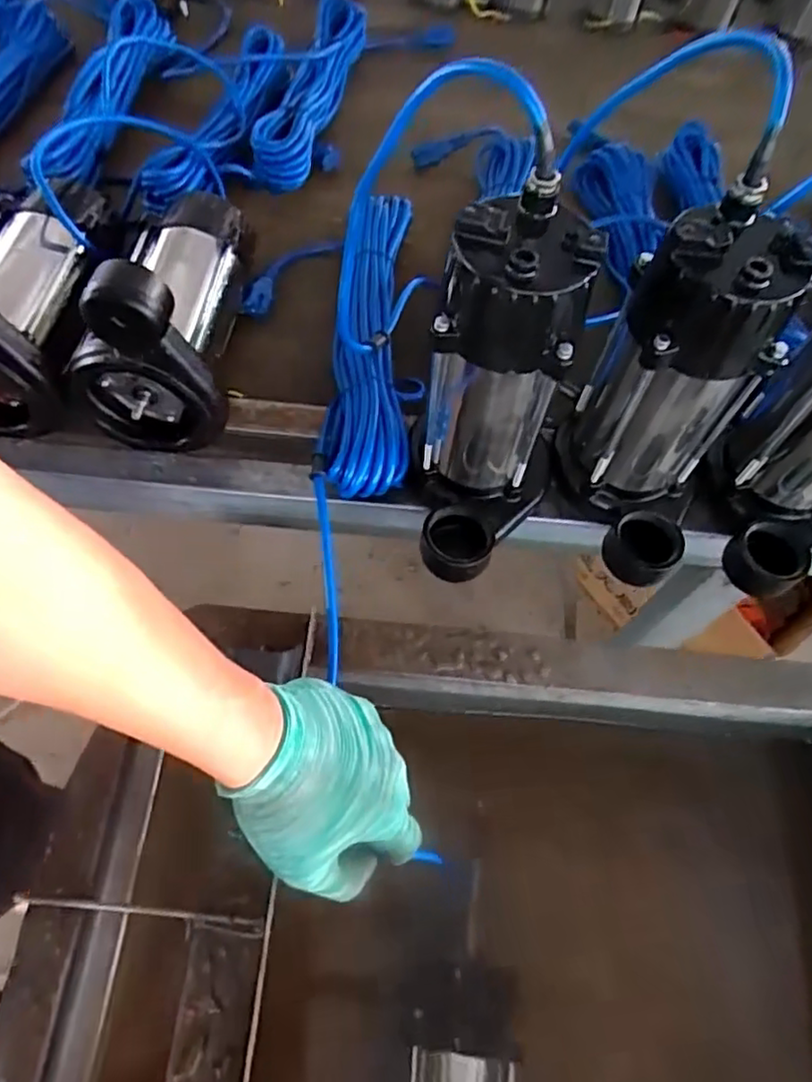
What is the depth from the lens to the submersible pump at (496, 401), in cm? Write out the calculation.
Edges: (555, 173), (452, 583)
Physical size across the view ≈ 29.4 cm
Apparent size = √((555 - 452)² + (583 - 173)²) = 423 px
Focal length ≈ 660 px
Distance from the camera = focal length × physical size / apparent size = 660 × 29.4 / 423 = 45.9 cm
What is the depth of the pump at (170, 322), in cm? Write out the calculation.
Edges: (184, 195), (147, 450)
Physical size across the view ≈ 21.5 cm
Apparent size = √((184 - 147)² + (450 - 195)²) = 258 px
Distance from the camera = focal length × physical size / apparent size = 660 × 21.5 / 258 = 55.0 cm
